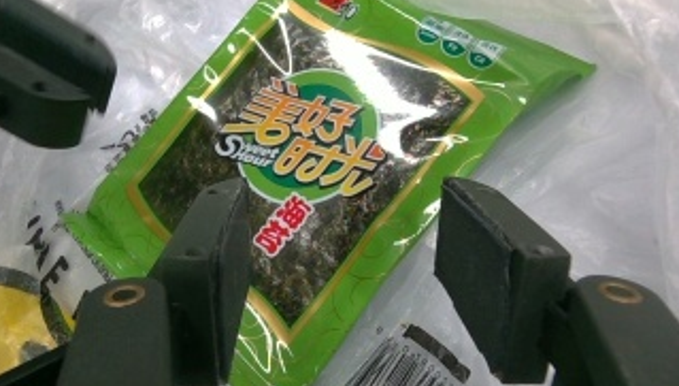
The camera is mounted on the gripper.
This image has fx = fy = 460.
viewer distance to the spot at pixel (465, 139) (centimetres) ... 13.8
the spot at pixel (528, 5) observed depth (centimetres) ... 17.3
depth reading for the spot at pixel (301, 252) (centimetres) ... 14.0
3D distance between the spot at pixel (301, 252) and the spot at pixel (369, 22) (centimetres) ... 8.3
